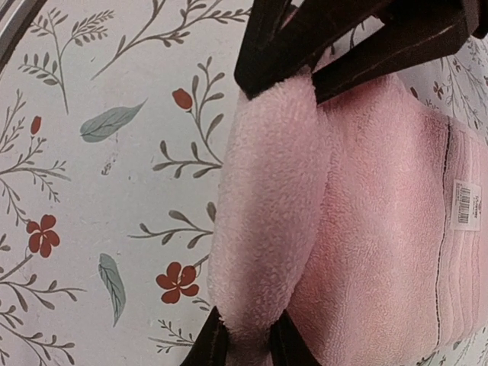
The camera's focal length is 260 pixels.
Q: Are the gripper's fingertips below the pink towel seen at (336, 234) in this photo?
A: yes
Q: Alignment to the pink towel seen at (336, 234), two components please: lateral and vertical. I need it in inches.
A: 1.6 inches right, 0.7 inches up
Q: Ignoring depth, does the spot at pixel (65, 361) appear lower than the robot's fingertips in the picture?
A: yes
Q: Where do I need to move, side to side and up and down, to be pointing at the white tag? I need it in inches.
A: 6.0 inches right, 0.9 inches up
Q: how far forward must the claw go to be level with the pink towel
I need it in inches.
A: approximately 1.1 inches
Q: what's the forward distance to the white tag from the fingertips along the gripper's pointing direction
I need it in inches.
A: approximately 2.2 inches
